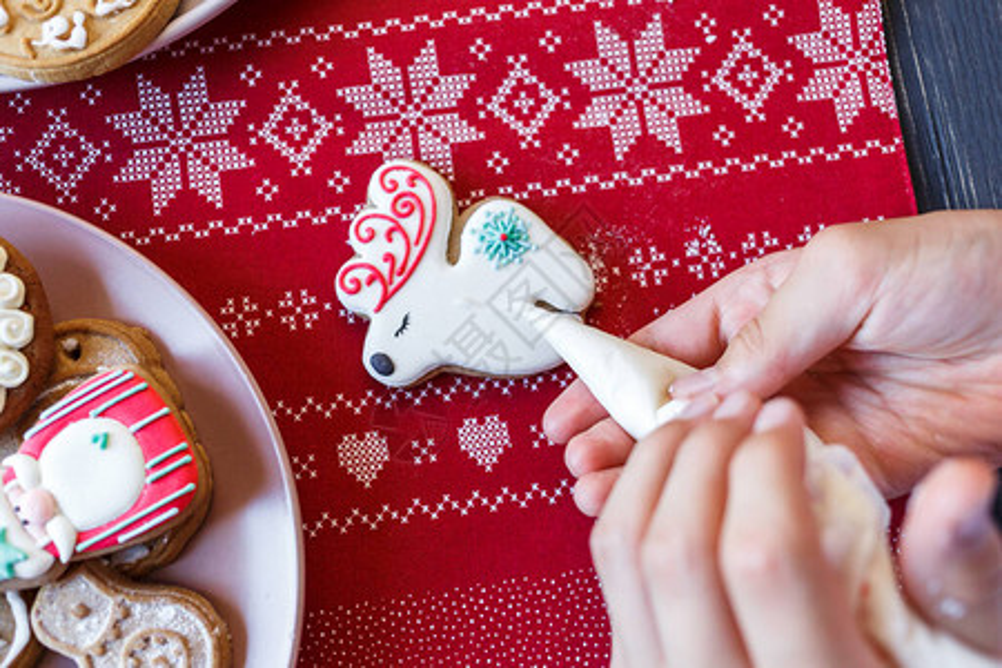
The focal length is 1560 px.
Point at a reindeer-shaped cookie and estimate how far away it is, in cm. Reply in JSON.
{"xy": [453, 281], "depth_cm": 54.4}
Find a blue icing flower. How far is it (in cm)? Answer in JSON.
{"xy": [504, 239], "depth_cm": 54.3}
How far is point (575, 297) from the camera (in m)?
0.544
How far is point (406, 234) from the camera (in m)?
0.544
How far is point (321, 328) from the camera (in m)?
0.557
